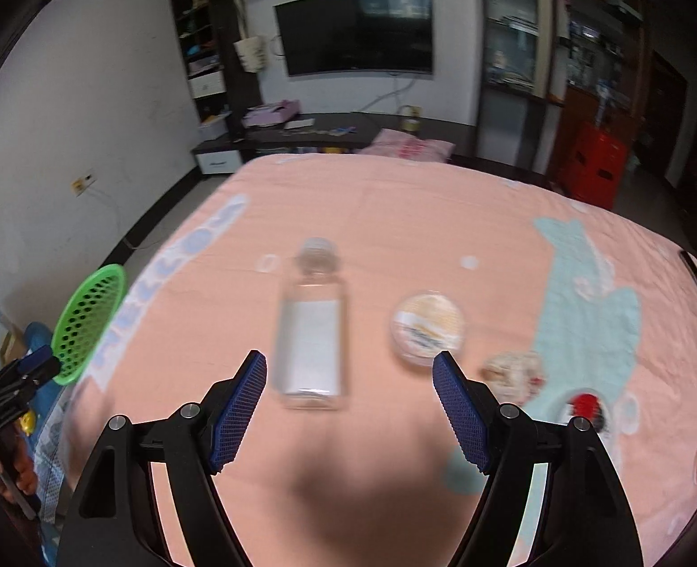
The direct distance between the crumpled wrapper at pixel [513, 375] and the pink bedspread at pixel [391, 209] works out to 266 millimetres.
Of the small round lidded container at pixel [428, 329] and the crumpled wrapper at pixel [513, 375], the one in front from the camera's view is the crumpled wrapper.
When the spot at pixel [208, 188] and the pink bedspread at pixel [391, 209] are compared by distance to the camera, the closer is the pink bedspread at pixel [391, 209].
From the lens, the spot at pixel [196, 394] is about 220 millimetres away.
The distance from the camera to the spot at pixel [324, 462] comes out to 181 millimetres.
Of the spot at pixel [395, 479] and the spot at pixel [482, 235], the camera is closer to the spot at pixel [395, 479].
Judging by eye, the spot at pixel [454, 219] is 346 millimetres from the camera.
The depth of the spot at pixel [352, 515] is 152 millimetres.
